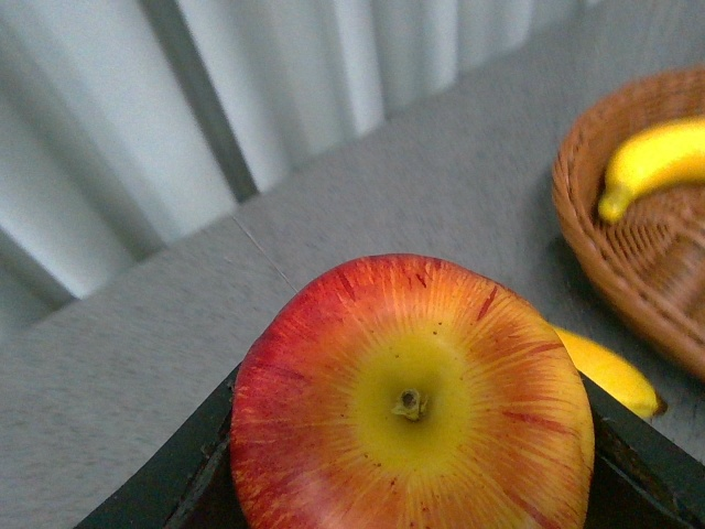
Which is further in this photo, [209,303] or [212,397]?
[209,303]

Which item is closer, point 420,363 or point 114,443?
point 420,363

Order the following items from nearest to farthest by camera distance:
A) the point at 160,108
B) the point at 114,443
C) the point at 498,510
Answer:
1. the point at 498,510
2. the point at 114,443
3. the point at 160,108

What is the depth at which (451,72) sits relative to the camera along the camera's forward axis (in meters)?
0.480

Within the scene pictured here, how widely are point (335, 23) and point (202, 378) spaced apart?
0.314 meters

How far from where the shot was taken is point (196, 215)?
0.398 metres

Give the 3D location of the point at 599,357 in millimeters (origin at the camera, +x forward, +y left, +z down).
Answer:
(216, -122, 43)

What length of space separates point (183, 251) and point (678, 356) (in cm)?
34.7

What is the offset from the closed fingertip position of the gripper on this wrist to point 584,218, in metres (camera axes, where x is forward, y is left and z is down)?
(0.131, -0.114, -0.046)

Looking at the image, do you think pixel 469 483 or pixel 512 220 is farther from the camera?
pixel 512 220

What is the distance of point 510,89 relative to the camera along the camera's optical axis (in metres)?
0.451

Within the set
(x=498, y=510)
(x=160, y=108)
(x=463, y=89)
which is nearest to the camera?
(x=498, y=510)

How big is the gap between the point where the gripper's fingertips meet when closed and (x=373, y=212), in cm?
27.3

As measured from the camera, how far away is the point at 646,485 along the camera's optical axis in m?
0.067

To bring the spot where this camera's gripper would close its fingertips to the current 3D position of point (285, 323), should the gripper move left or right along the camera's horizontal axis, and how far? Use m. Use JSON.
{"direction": "left", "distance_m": 0.022}

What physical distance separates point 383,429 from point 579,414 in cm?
3.0

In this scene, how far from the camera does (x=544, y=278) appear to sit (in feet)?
0.963

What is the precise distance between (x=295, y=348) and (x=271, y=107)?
357 mm

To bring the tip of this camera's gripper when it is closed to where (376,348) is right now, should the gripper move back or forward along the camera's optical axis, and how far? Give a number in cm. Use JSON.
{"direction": "back", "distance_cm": 3.0}

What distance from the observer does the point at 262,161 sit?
1.334 feet

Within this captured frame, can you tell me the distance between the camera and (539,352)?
0.232ft

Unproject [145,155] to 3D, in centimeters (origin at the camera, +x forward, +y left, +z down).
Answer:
(34.8, 16.4, -9.2)

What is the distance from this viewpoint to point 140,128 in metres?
0.330

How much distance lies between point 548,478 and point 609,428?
0.058 ft

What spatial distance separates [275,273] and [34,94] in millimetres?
205

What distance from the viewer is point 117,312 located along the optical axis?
1.126 ft

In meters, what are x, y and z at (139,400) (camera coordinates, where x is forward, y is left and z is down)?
(0.288, 0.140, 0.085)
